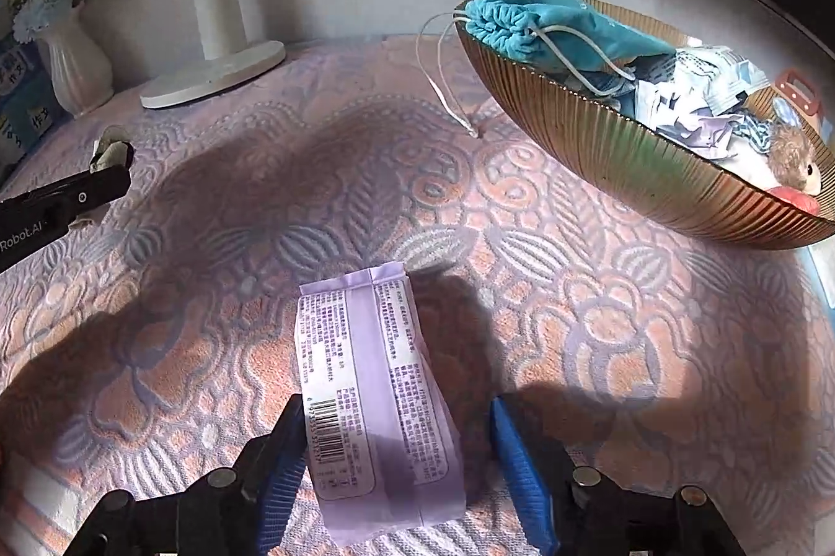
Measured side to side, is the purple tissue pack larger than 0.72 in?
[A] Yes [B] No
Answer:
[A] Yes
Please give distance of the purple tissue pack located at column 385, row 468 from the golden ribbed basket located at column 678, row 189.
[A] 5.2 in [B] 3.7 in
Answer:
[A] 5.2 in
